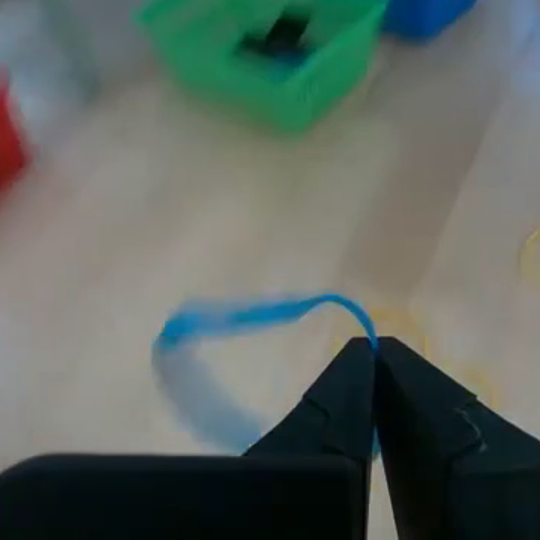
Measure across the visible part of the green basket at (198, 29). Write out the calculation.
True size ≈ 14.6 cm
Edge pixels: (165, 66), (366, 66)
Apparent size = 366 − 165 = 201 px
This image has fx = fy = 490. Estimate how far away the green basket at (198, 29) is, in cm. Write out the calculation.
Distance from the camera = focal length × true size / apparent size = 490 × 14.6 / 201 = 35.6 cm
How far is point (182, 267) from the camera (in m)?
0.281
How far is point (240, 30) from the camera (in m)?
0.411
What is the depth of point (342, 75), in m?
0.343
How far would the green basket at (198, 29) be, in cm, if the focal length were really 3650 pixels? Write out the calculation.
Distance from the camera = focal length × true size / apparent size = 3650 × 14.6 / 201 = 265.1 cm
